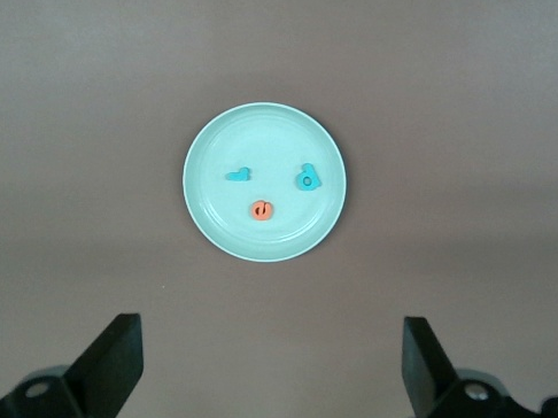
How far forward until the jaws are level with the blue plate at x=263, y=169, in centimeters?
Looks like 39.8 centimeters.
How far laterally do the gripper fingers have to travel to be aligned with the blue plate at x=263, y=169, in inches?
Roughly 1.5 inches to the left for the blue plate at x=263, y=169.
